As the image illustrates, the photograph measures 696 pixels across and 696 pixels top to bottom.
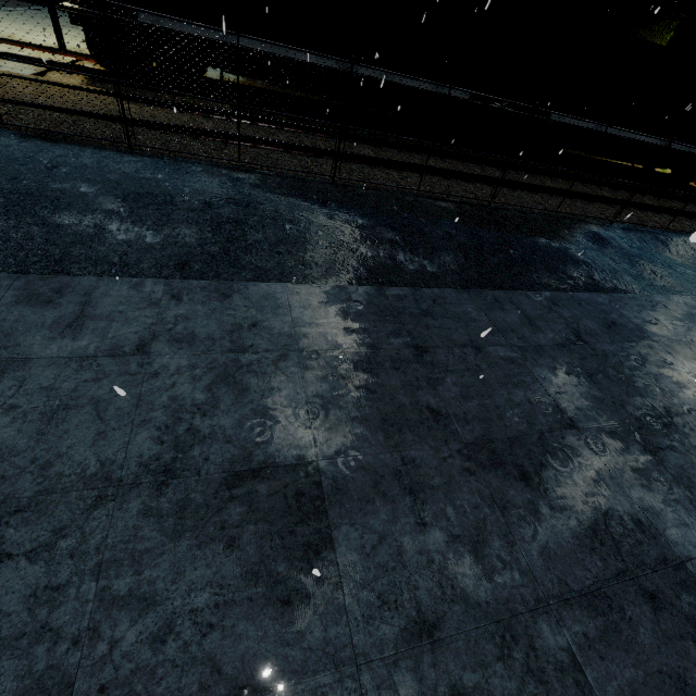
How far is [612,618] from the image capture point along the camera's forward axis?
239 cm

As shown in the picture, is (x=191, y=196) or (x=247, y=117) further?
(x=247, y=117)

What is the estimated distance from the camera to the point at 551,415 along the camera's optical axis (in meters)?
3.70

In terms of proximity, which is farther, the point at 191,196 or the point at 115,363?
the point at 191,196

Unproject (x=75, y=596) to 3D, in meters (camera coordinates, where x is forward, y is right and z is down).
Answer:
(1.93, -1.51, 1.38)

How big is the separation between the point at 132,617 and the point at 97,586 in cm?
27

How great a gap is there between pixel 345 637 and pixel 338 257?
5.23 m

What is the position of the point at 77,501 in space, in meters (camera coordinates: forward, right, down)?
(2.26, -1.75, 1.00)

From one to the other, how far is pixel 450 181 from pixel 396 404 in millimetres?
8215

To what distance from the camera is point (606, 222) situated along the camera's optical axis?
408 inches

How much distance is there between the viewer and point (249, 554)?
7.34 ft

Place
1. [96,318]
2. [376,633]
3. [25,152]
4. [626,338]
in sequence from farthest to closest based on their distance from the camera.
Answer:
[25,152]
[626,338]
[96,318]
[376,633]

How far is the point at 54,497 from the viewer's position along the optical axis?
2250 mm

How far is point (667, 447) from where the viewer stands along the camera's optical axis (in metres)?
3.70

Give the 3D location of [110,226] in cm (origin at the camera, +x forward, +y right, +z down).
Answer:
(521, -356, -182)

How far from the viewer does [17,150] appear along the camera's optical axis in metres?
6.08

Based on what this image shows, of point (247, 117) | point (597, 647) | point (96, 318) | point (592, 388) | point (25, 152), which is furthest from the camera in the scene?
point (247, 117)

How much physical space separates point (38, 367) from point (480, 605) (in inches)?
151

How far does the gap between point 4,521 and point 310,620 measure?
1.94 metres

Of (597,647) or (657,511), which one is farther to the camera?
(657,511)

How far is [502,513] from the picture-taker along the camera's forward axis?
9.14 feet

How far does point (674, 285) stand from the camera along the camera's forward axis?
8.51m

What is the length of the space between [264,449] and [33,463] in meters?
1.53
